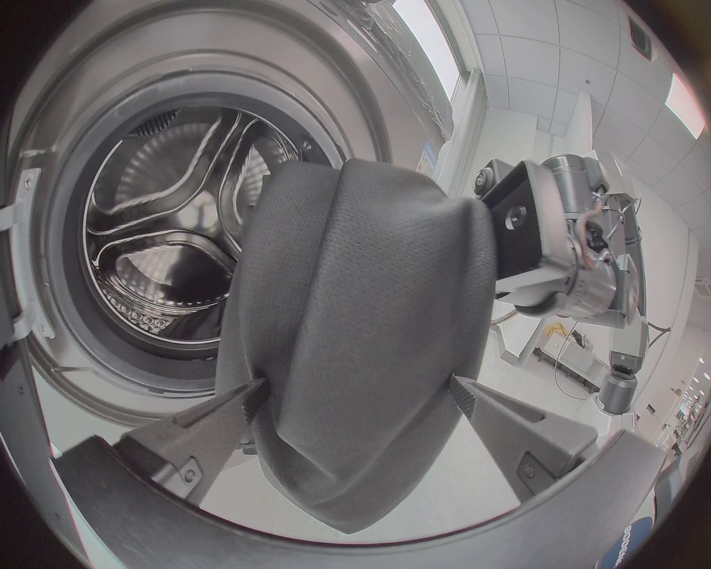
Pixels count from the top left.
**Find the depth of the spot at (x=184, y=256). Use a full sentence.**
The camera sees the spot at (x=184, y=256) at a depth of 32.5cm.

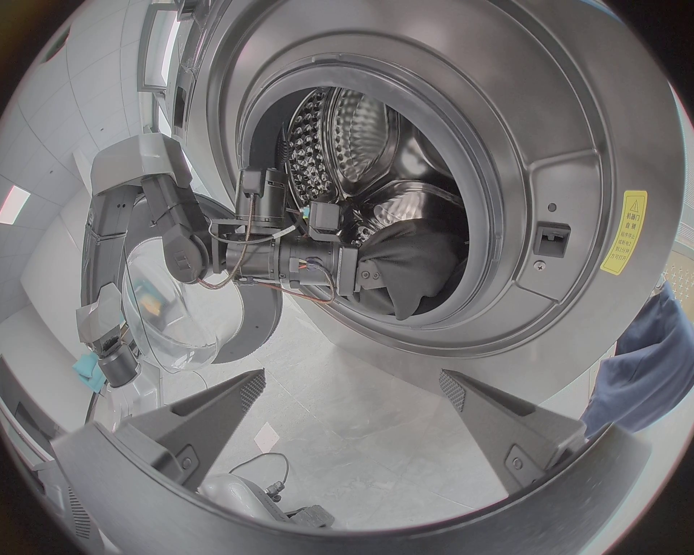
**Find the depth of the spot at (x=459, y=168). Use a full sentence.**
The camera sees the spot at (x=459, y=168) at a depth of 8.8cm.

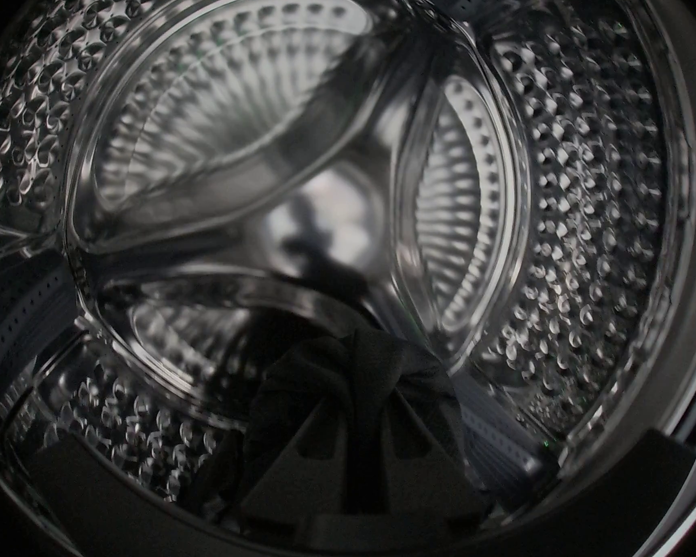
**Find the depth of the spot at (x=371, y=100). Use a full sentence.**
The camera sees the spot at (x=371, y=100) at a depth of 11.4cm.

